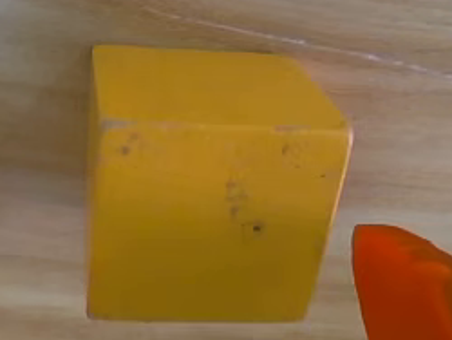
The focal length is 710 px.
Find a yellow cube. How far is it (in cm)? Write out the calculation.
Location: (210, 185)
Edge pixels: (88, 183), (341, 185)
Size in pixels = √((341 - 88)² + (185 - 183)²) = 253 px
Real size ≈ 4.0 cm
Distance from the camera = focal length × real size / size in pixels = 710 × 4.0 / 253 = 11.2 cm
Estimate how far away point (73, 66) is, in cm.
14.1
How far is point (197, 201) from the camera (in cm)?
11.3
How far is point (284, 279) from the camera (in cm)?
12.4
